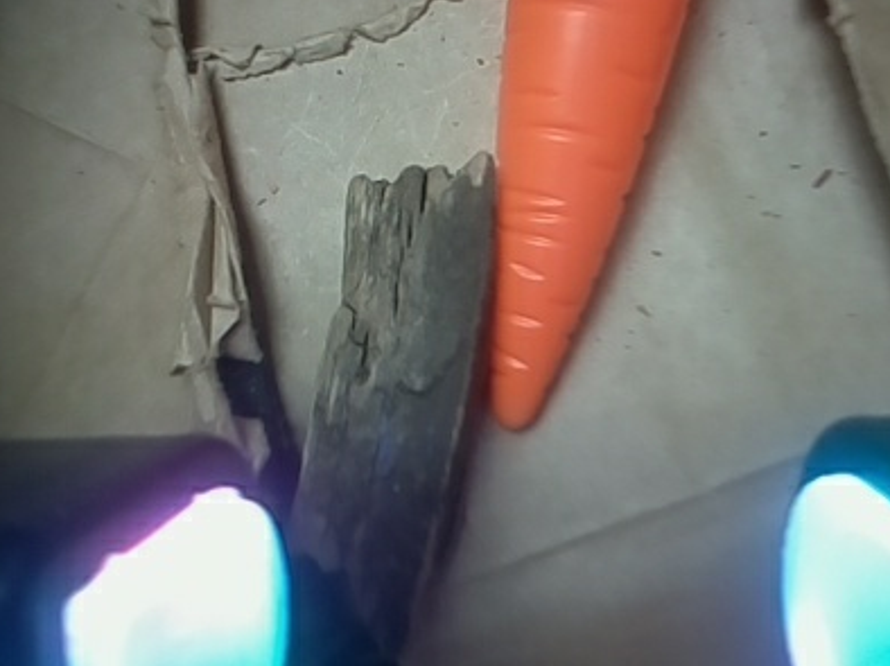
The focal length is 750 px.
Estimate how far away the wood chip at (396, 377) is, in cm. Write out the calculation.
Real span ≈ 6.6 cm
Edge pixels: (356, 613), (432, 168)
Span in the image = √((432 - 356)² + (613 - 168)²) = 451 px
Distance = focal length · real span / span in the image = 750 · 6.6 / 451 = 11.0 cm
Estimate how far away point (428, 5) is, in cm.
12.9
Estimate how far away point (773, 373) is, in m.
0.12
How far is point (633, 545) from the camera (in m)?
0.11
